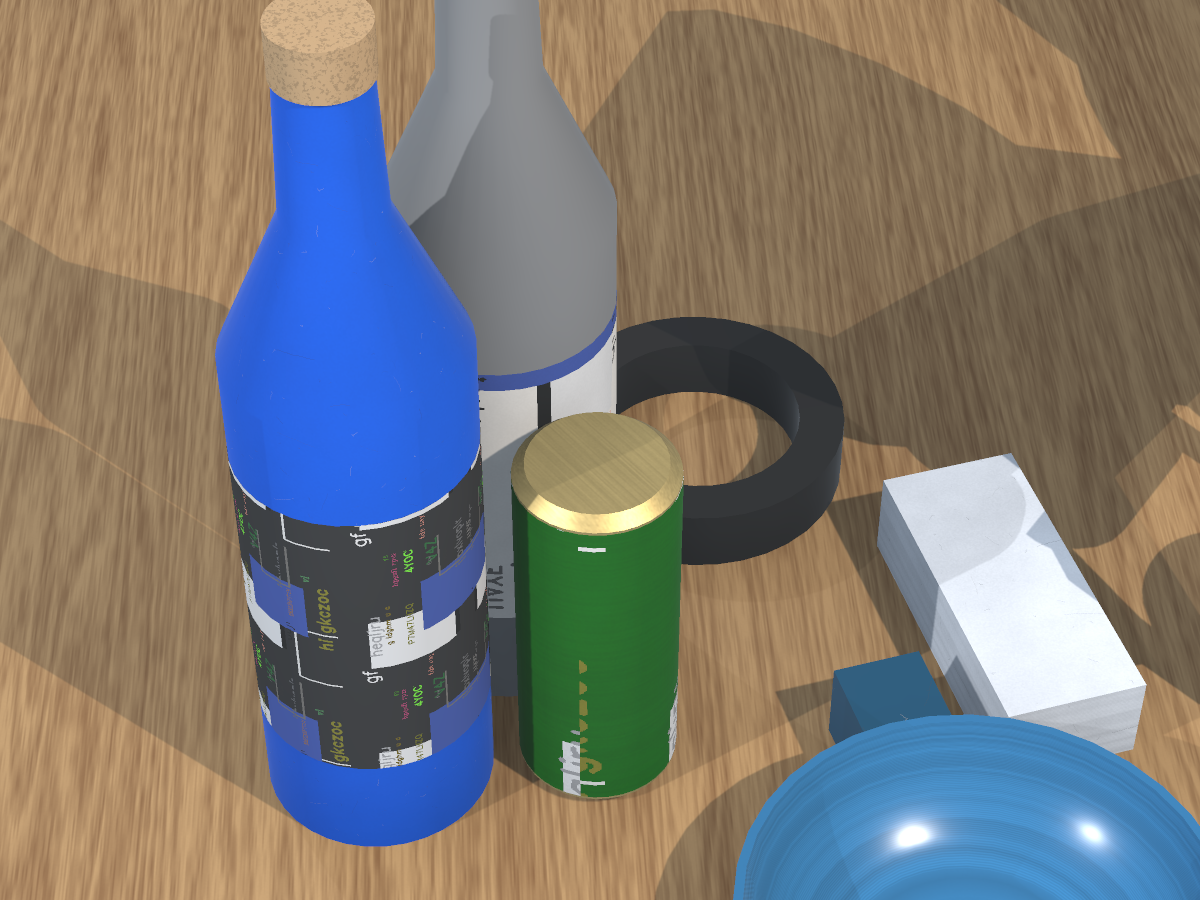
In terms of distance to the camera, between the spot at 214,477 and the spot at 544,366 the larger belongs to the spot at 214,477.
In this image, the depth of the block at 1007,603 is roughly 93 cm.
The distance from the bottle at 355,466 to the can at 597,602 is 10 cm.
Between the spot at 1000,749 and the block at 1007,603, the distance is 6 cm.
Looking through the camera, the can at 597,602 is about 84 cm away.
